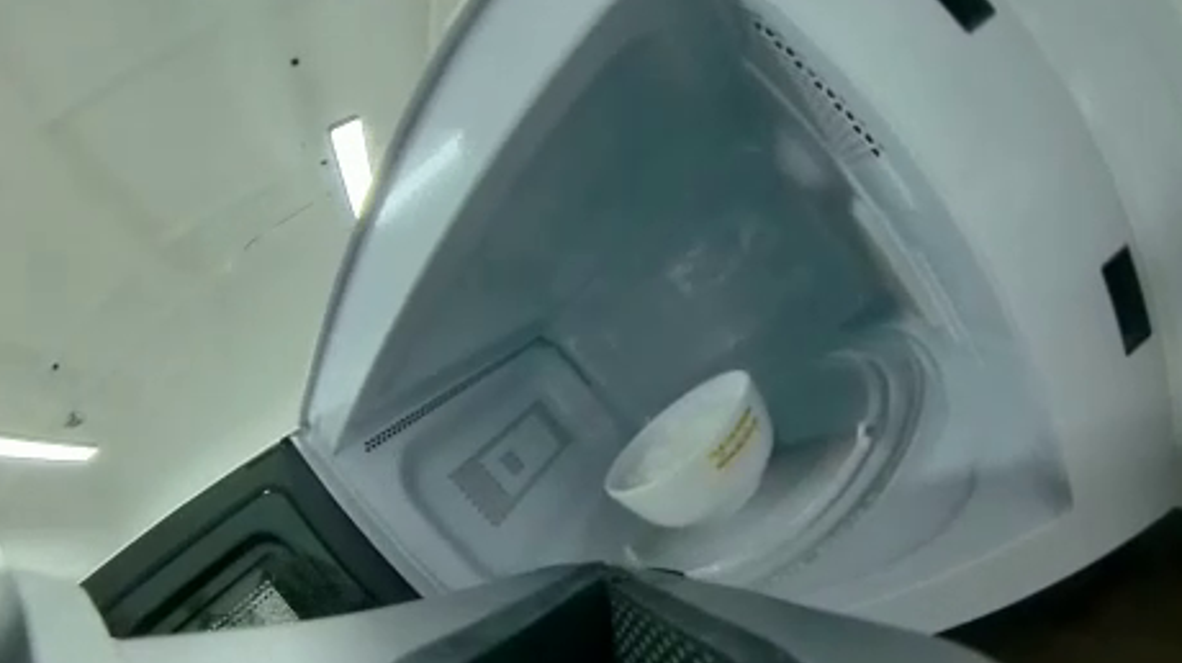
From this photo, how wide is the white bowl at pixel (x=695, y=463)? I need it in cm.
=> roughly 7.9 centimeters
